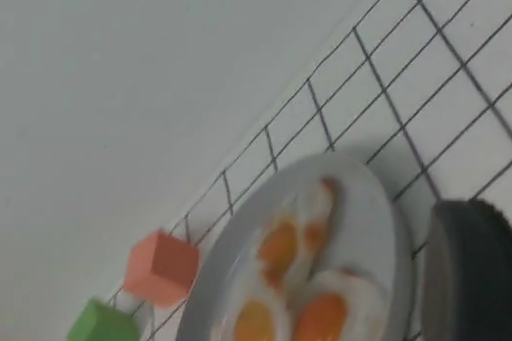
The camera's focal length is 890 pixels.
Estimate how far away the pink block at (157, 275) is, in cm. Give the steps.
Physical size ≈ 4.5 cm
Edges: (146, 299), (175, 238)
Size in pixels = √((175 − 146)² + (299 − 238)²) = 68 px
Distance = focal length × physical size / size in pixels = 890 × 4.5 / 68 = 58.9 cm
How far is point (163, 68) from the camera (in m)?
0.612
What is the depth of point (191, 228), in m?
0.637
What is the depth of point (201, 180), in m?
0.658
